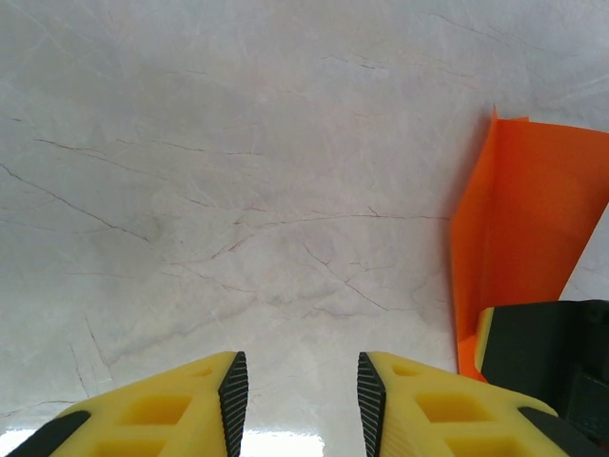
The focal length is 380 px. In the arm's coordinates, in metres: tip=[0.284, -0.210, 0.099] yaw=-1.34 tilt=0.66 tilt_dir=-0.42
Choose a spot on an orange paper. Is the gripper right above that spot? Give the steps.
Orange paper: pixel (536, 197)
Going straight down, the gripper lands at: (222, 318)
Error right in the picture ≈ 0.174 m
Error up in the picture ≈ 0.060 m
Picture right, in the arm's axes = (cos(yaw), sin(yaw)) = (cos(-1.34), sin(-1.34)) = (0.229, -0.973)
Picture up, in the arm's axes = (-sin(yaw), cos(yaw)) = (0.973, 0.229)
Move = error right · picture right + error up · picture up = 0.174 · (0.229, -0.973) + 0.060 · (0.973, 0.229) = (0.098, -0.156) m
Target = tip + move = (0.284, -0.210) + (0.098, -0.156) = (0.382, -0.366) m
Length of the move = √(0.098² + (-0.156)²) = 0.184 m
Lined up (within 0.02 m)? 0.184 ≥ 0.02, so no
